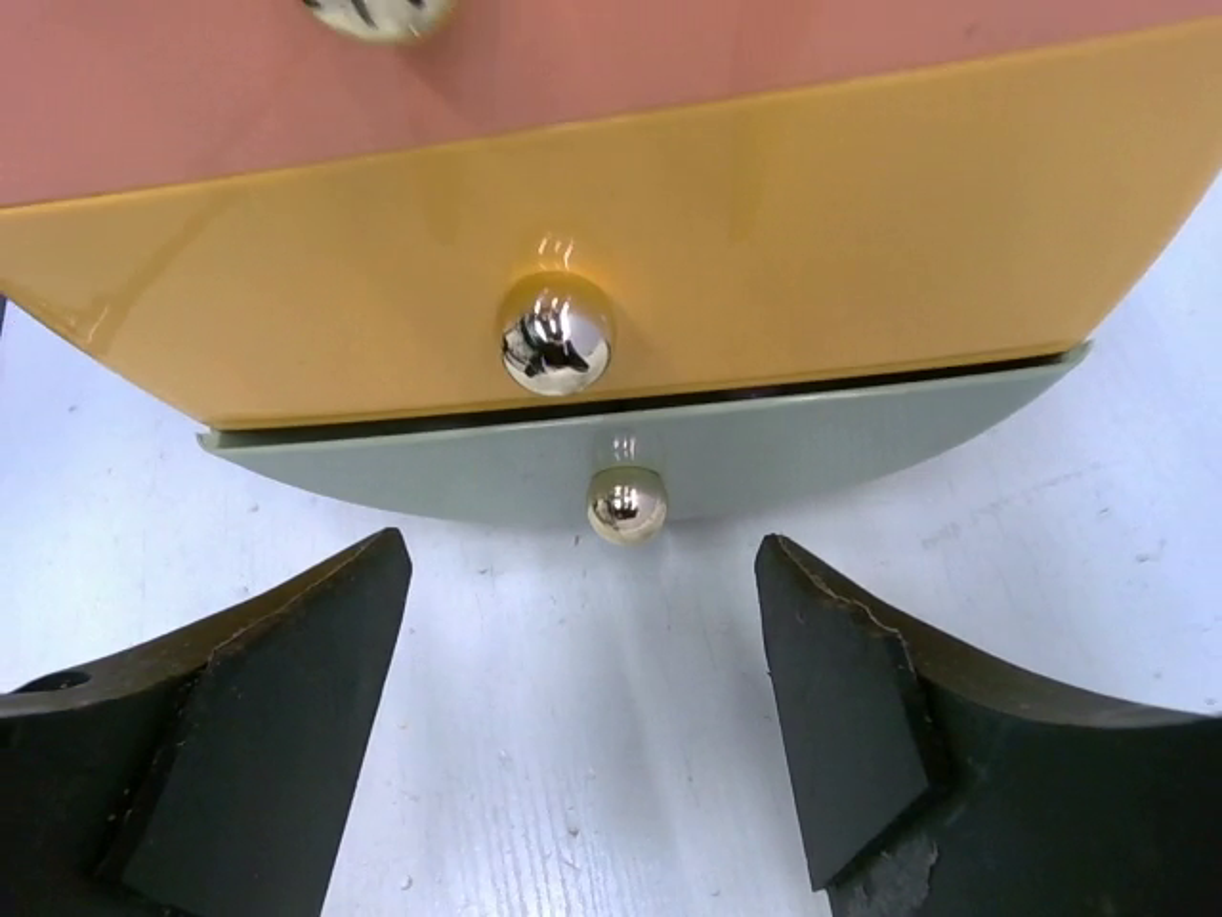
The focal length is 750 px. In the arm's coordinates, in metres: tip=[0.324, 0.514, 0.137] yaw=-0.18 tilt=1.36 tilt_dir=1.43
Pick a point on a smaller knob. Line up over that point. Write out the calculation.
Smaller knob: at (629, 505)
Spot straight below the gripper: (647, 667)
Error right in the picture ≈ 0.007 m (as if seen from straight overhead; perspective puts the point's pixel left of the landing spot)
Error up in the picture ≈ 0.019 m
Picture right, in the arm's axes = (cos(yaw), sin(yaw)) = (cos(-0.18), sin(-0.18)) = (0.984, -0.179)
Picture up, in the arm's axes = (-sin(yaw), cos(yaw)) = (0.179, 0.984)
Move = error right × picture right + error up × picture up = 0.007 × (0.984, -0.179) + 0.019 × (0.179, 0.984) = (0.010, 0.017) m
New position = tip + move = (0.324, 0.514) + (0.010, 0.017) = (0.334, 0.531) m
Distance to move = √(0.010² + 0.017²) = 0.01972 m
Already lined up (within 0.02 m)? 0.01972 < 0.02, so yes
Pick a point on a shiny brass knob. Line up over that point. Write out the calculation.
Shiny brass knob: at (556, 335)
Spot straight below the gripper: (647, 667)
Error right in the picture ≈ 0.005 m (as if seen from straight overhead; perspective puts the point's pixel left of the landing spot)
Error up in the picture ≈ 0.018 m
Picture right, in the arm's axes = (cos(yaw), sin(yaw)) = (cos(-0.18), sin(-0.18)) = (0.984, -0.179)
Picture up, in the arm's axes = (-sin(yaw), cos(yaw)) = (0.179, 0.984)
Move = error right × picture right + error up × picture up = 0.005 × (0.984, -0.179) + 0.018 × (0.179, 0.984) = (0.008, 0.017) m
New position = tip + move = (0.324, 0.514) + (0.008, 0.017) = (0.332, 0.531) m
Distance to move = √(0.008² + 0.017²) = 0.019 m
Already lined up (within 0.02 m)? 0.019 < 0.02, so yes
